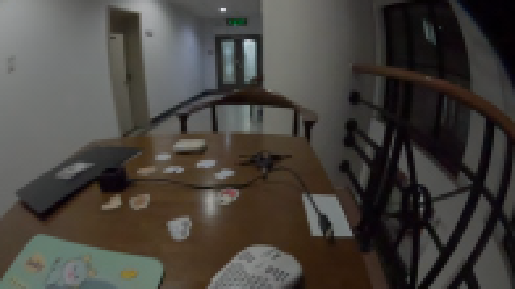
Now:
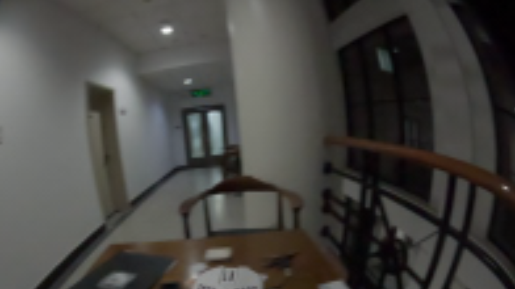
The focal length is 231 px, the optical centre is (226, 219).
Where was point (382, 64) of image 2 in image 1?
[426, 35]
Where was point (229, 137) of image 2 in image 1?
[264, 67]
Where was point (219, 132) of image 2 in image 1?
[253, 61]
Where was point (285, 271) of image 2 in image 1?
[262, 171]
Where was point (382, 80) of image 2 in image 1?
[425, 48]
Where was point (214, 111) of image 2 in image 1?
[249, 40]
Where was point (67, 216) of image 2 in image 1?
[79, 131]
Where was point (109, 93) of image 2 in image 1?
[134, 16]
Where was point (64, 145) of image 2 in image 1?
[81, 64]
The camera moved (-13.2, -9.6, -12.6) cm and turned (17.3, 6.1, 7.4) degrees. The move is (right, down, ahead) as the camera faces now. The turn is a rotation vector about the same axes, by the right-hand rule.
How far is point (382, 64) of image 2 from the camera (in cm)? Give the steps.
Same point in image 1: (426, 35)
Lens distortion: too large to triangulate
Estimated depth ≈ 318.1 cm
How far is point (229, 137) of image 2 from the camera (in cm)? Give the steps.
Same point in image 1: (264, 67)
Lens distortion: too large to triangulate
Estimated depth ≈ 671.5 cm
